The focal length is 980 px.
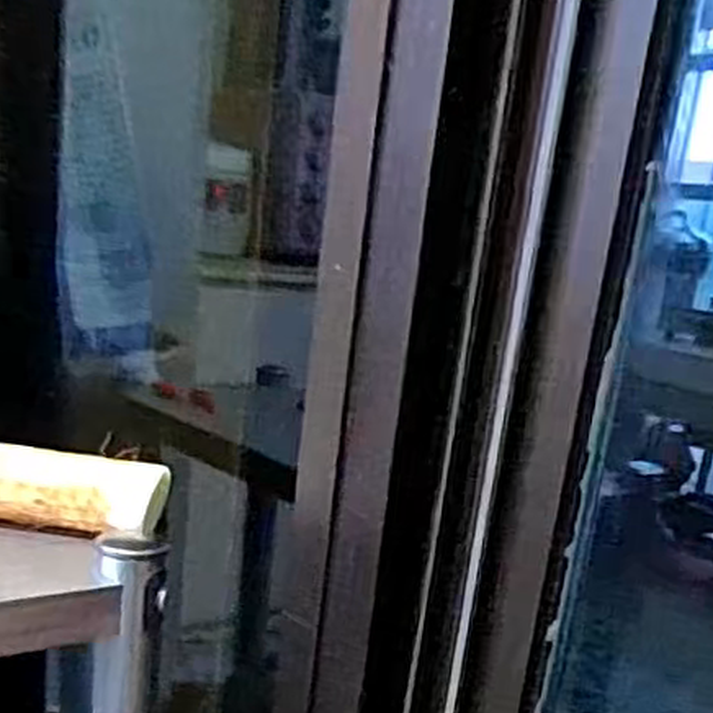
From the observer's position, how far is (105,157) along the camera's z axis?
0.796m

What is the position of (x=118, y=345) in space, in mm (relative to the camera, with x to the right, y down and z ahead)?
(-192, -5, 788)

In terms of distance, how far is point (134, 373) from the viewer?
0.803m

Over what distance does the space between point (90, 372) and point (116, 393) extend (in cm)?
2.9

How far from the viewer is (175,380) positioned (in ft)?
2.764

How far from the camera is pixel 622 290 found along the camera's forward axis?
0.396 m

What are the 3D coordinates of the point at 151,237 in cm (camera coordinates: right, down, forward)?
(-17.1, -9.3, 82.8)

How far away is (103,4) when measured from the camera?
2.630 feet

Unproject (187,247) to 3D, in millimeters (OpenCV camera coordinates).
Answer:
(-146, -87, 855)

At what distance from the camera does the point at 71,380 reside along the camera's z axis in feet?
2.548

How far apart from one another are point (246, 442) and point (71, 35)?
0.330 meters

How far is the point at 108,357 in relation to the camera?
785mm

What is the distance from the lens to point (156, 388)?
0.827 meters

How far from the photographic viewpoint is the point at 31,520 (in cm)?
46.0
